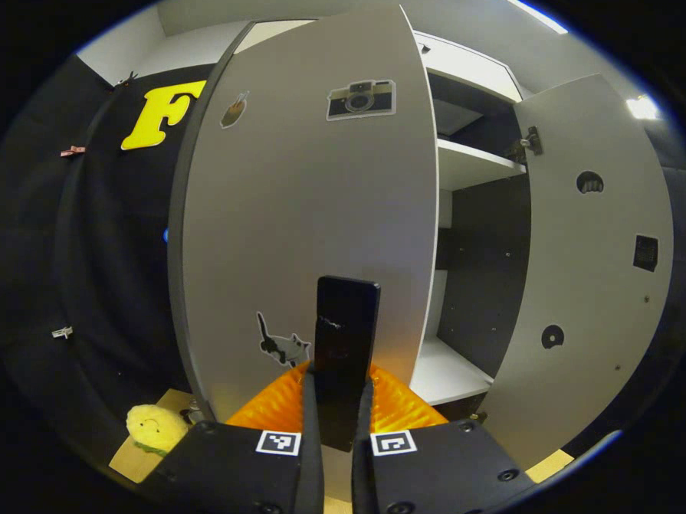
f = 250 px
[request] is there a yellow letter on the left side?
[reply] yes, there's a big yellow letter f.
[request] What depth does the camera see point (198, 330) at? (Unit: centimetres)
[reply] approx. 14 centimetres
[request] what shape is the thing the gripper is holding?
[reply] it's a flat rectangular slab.
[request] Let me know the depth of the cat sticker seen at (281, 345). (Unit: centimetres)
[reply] approx. 14 centimetres
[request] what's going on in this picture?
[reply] a gripper with orange fingers is holding a dark object in front of a grey cabinet with stickers on its doors and one door open, beside a black curtain.
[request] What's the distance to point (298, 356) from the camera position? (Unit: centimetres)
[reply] approx. 14 centimetres
